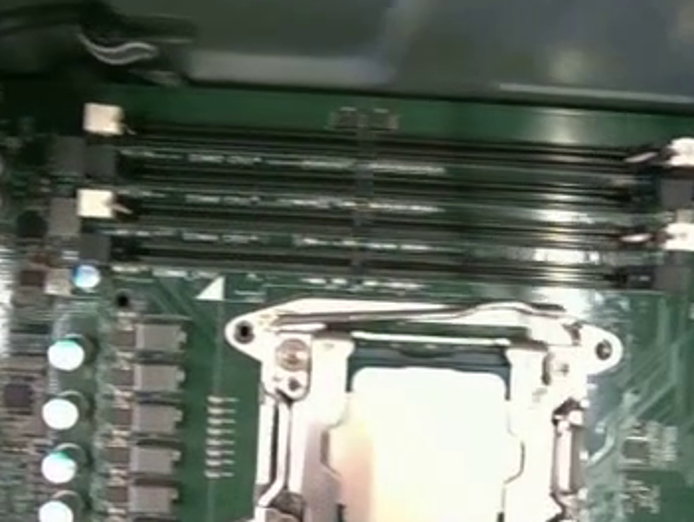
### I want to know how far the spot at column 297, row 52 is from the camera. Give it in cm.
About 19.0 cm.

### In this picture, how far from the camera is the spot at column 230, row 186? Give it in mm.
About 200 mm.

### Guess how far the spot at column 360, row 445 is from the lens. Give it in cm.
About 19.6 cm.

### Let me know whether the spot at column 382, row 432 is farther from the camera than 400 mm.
No.

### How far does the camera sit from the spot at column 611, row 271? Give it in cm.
About 21.0 cm.

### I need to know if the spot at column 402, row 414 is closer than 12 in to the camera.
Yes.

